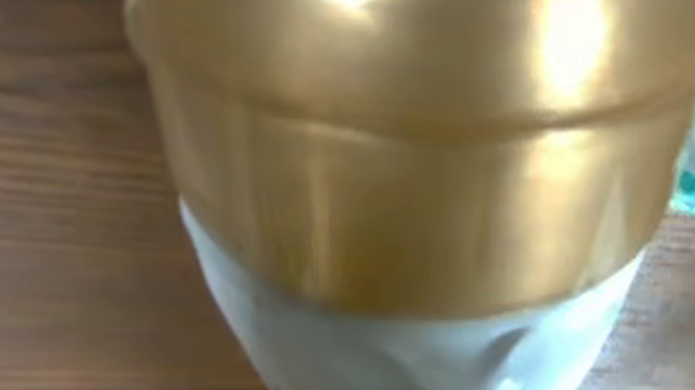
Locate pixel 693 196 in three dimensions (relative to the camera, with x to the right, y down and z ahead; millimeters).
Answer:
(73, 0, 143)

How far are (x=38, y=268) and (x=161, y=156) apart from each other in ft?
0.108

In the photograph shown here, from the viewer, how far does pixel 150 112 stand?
13.8cm

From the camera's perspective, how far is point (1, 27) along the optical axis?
0.129m

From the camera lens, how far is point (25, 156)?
0.454 ft

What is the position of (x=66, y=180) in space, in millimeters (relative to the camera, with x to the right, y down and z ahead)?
(-53, -3, 141)

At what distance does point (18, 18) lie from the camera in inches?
5.09

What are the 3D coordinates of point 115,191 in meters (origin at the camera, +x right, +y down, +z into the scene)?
(-0.044, -0.001, 0.143)

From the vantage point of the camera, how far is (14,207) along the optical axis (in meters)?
0.141

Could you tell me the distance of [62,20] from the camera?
0.428ft

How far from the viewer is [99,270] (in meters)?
0.149

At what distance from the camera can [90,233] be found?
0.145 m

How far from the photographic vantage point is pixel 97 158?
14.0cm
